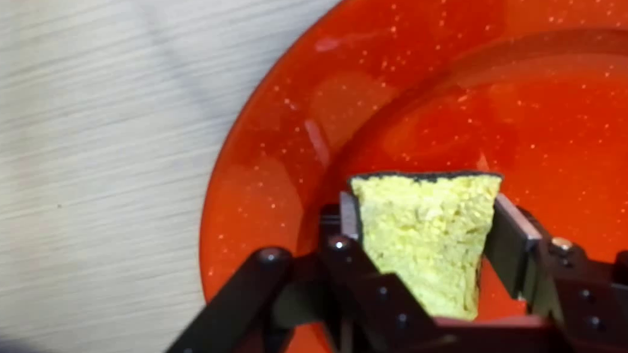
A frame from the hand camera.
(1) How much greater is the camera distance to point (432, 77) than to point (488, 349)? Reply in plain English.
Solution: Close to 4.9 centimetres.
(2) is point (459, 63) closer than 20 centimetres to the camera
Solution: Yes
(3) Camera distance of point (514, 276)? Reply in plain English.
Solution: Estimated at 13.6 centimetres.
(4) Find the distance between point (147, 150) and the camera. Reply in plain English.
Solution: Around 17.2 centimetres.
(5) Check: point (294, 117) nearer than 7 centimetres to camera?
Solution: No
